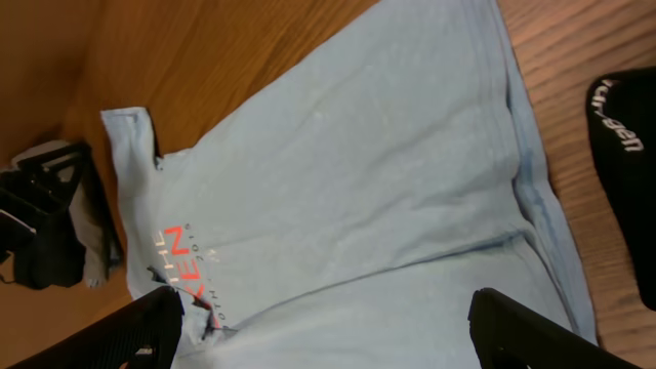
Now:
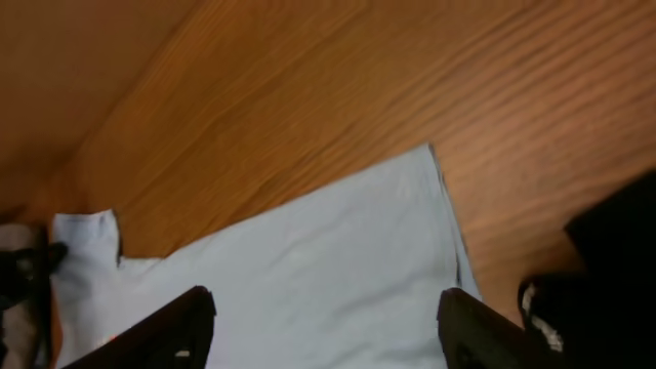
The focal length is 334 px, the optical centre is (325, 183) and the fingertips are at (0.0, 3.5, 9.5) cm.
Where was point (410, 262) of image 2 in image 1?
[449, 95]
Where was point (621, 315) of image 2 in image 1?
out of view
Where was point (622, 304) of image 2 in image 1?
out of view
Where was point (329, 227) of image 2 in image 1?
[353, 74]
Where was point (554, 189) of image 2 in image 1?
out of view
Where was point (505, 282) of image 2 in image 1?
[569, 93]
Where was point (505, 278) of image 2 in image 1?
[569, 89]
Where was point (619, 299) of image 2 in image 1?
out of view
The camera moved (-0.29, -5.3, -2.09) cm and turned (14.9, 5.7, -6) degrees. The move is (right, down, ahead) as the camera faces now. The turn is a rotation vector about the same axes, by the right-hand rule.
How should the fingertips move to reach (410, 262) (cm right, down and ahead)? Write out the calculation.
Match in image 1: (449, 95)
Lens distortion: small
Without the rotation = (449, 95) rotated by (-14.9, -5.7, 6) degrees = (413, 196)
Disparity in y = 196 - 262 = -66 px
Pixels from centre = 196 - 183 = 13 px
Depth = (focal length * move down - pixels from centre * move ahead) / disparity = (334 * (-5.3) - 13 * (-2.09)) / (-66) = (-1770.2 - (-27.17)) / (-66) = -1743.03 / (-66) = 26.4 cm
Right of the camera = (x - centre x) * depth / focal length = (410 - 325) * 26.4 / 334 = 6.7 cm
Down from the camera = (y - centre y) * depth / focal length = (262 - 183) * 26.4 / 334 = 6.2 cm
Offset = (right, down, depth) - fingertips = (6.7, 6.2, 26.4) - (0.0, 3.5, 9.5) = (6.7, 2.7, 16.9) cm
Between the fingers? no
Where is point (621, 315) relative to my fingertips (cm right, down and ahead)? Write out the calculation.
Match in image 1: out of view, so can't triangulate
Depth by eye: about 18.4 cm
Right of the camera: about 16.5 cm
Down from the camera: about 7.4 cm
Offset = (right, down, depth) - fingertips = (16.5, 7.4, 18.4) - (0.0, 3.5, 9.5) = (16.5, 3.9, 8.9) cm
Between the fingers? no
